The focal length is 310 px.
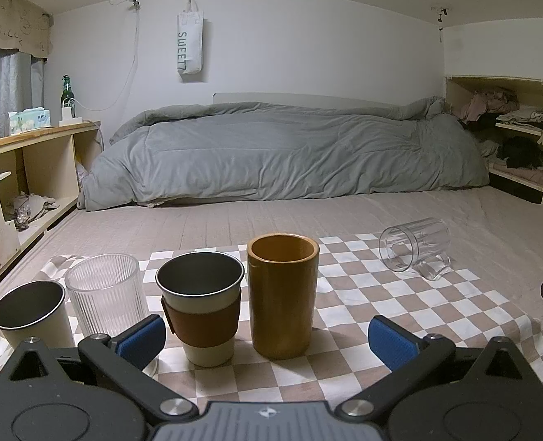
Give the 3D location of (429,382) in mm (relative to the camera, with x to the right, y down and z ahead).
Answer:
(46, 46, 71)

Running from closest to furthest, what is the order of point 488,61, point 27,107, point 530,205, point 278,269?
point 278,269, point 27,107, point 530,205, point 488,61

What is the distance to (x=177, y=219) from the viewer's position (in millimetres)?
927

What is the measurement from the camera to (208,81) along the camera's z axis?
1.331m

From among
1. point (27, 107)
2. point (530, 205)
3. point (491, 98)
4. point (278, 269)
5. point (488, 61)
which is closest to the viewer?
point (278, 269)

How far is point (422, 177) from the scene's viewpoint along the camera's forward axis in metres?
1.240

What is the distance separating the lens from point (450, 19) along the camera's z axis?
1.260 metres

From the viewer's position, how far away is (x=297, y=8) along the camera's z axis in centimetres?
128.1

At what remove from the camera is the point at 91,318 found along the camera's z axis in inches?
8.51

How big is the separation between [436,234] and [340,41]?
1314mm

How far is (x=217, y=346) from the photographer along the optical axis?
0.278 meters

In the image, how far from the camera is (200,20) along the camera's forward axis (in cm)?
113.2

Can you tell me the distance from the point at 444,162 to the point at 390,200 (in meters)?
0.442

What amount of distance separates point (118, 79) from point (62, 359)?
1.503 meters

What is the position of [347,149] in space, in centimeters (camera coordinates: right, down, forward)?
(32.1, -30.4, 125.6)

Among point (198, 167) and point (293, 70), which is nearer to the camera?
point (198, 167)

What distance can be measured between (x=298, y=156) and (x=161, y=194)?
527 millimetres

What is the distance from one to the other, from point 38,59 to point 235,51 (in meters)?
0.993

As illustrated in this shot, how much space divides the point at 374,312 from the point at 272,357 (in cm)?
15.5

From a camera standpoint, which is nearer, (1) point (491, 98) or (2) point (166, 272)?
(2) point (166, 272)

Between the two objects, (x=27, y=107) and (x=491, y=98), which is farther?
(x=491, y=98)

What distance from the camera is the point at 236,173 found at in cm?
108.9

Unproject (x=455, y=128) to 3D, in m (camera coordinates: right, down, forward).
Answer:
(0.987, -0.514, 1.398)
